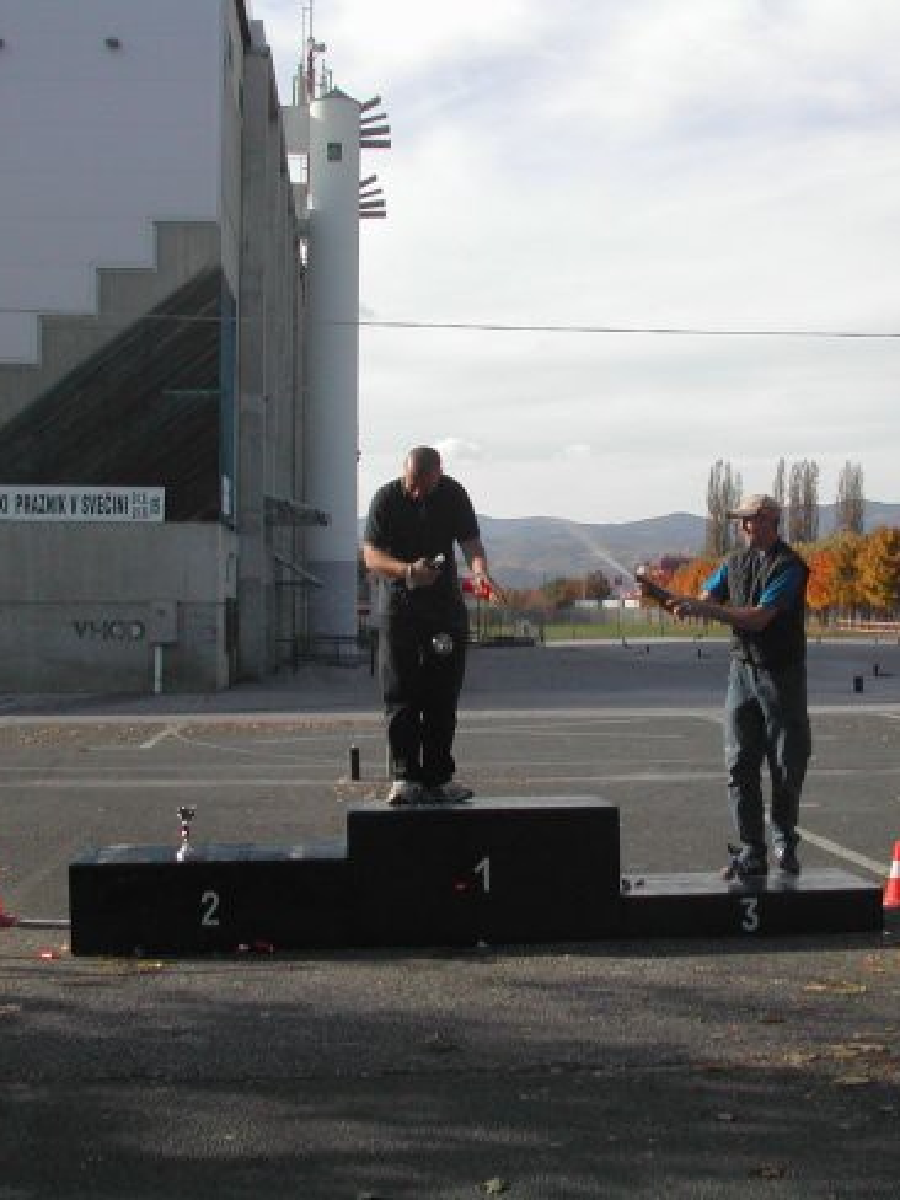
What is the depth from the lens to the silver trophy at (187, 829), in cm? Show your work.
Edge pixels: (186, 805), (184, 860)
Real span across the line of sight: about 28.3 cm
Span in pixels = sqrt((186 - 184)^2 + (860 - 805)^2) = 55 px
Focal length: about 1690 px
Depth = focal length * real span / span in pixels = 1690 * 28.3 / 55 = 869.6 cm
